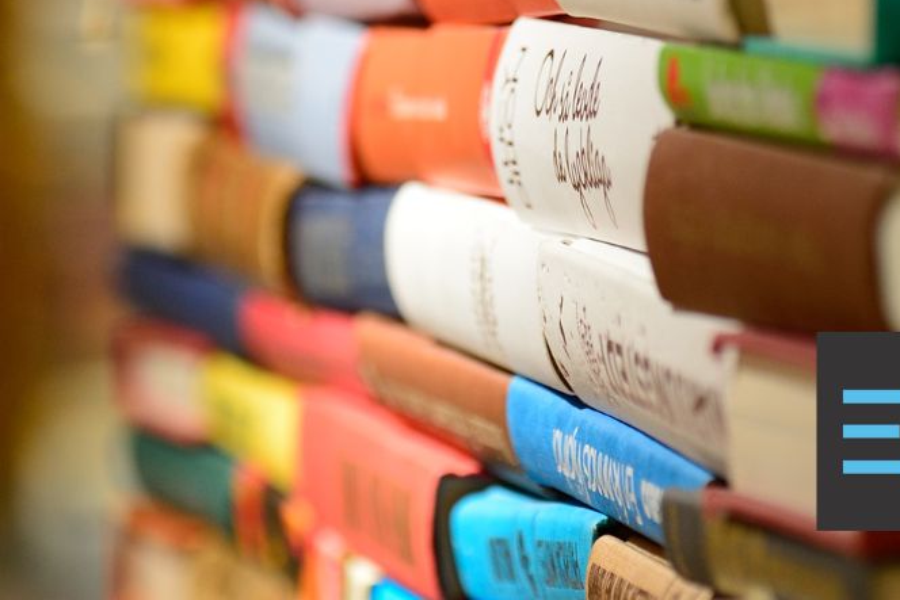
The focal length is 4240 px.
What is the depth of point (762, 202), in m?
1.05
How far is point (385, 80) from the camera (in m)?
1.30
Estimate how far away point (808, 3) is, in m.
1.04
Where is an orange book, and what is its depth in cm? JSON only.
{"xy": [426, 106], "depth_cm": 126.8}
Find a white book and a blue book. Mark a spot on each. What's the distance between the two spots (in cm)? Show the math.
White book: pixel (637, 348), depth ≈ 112.0 cm
Blue book: pixel (595, 457), depth ≈ 115.7 cm
Difference in the image plane ≈ 3.6 cm
Depth difference = 115.7 − 112.0 = 3.7 cm
Straight-line distance = √(difference in the image plane² + depth difference²) = √(3.6² + 3.7²) = 5.2 cm
